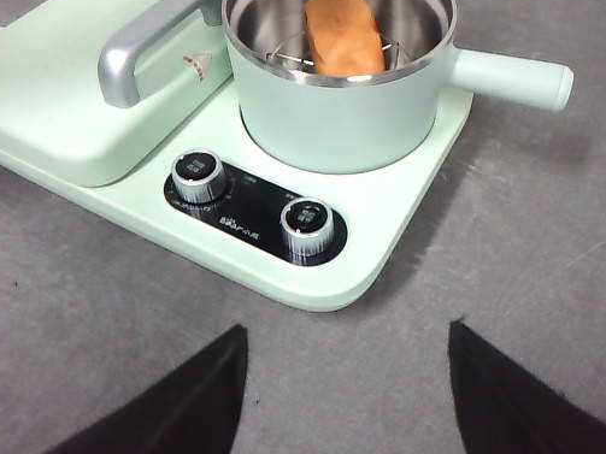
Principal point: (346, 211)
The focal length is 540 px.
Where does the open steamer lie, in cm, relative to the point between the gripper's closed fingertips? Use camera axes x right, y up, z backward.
[-0.6, 9.5, -21.1]

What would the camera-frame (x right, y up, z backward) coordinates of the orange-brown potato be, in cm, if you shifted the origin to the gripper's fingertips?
[-0.4, 15.0, -23.4]

